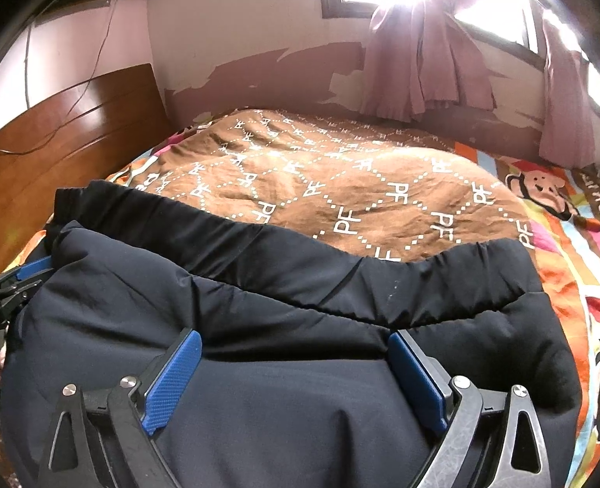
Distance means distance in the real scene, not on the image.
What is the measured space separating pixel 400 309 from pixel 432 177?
201 mm

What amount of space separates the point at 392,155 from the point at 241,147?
0.360 metres

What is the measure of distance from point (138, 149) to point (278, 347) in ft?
3.746

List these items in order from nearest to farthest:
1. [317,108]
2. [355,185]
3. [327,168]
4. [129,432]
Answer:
[129,432], [355,185], [327,168], [317,108]

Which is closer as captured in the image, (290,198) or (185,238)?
(185,238)

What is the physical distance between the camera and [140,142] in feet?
2.798

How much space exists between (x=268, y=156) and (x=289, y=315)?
1.057 feet

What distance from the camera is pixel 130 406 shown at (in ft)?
0.148

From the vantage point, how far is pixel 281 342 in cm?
11.8

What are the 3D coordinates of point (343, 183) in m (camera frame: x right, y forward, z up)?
(0.053, 0.286, 0.075)

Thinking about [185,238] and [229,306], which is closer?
[229,306]

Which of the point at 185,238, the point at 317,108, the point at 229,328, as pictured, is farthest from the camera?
the point at 317,108

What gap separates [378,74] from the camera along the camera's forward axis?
0.613m

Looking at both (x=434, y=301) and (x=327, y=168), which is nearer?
(x=434, y=301)

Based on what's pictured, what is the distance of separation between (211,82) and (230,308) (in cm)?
112.1

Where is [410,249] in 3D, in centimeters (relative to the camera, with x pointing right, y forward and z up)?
(10.4, 20.9, -0.4)

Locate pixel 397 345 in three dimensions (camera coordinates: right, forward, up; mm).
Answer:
(46, 98, -46)

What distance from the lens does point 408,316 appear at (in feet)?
0.411

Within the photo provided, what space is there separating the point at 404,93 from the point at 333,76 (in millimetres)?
270

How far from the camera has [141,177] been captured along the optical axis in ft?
1.693

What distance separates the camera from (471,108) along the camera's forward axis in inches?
22.19

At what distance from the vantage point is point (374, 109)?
27.93 inches

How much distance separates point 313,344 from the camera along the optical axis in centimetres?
11.6
